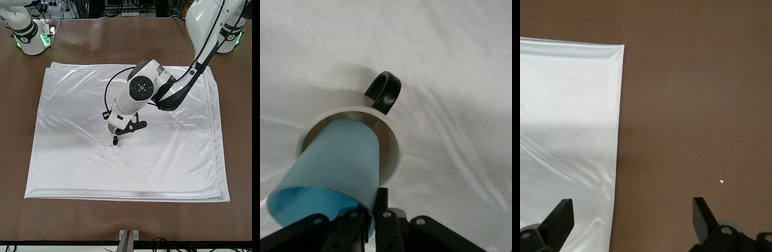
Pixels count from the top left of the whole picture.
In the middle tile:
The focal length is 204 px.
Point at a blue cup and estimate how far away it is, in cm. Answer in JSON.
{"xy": [337, 168], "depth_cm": 12.9}
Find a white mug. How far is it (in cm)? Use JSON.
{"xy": [394, 153], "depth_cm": 20.0}
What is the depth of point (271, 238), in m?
0.096
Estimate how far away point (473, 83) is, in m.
0.274
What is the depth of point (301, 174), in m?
0.122
